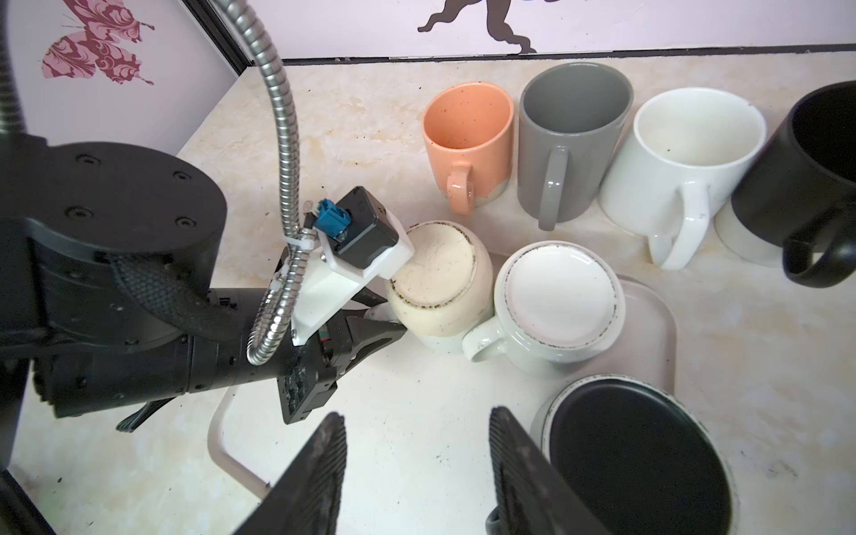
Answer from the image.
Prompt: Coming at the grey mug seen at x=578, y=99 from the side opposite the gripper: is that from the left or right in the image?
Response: right

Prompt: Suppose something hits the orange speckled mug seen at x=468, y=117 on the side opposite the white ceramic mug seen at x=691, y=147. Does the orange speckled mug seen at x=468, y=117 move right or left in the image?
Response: right

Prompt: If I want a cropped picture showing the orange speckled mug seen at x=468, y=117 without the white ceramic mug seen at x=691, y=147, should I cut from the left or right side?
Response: right

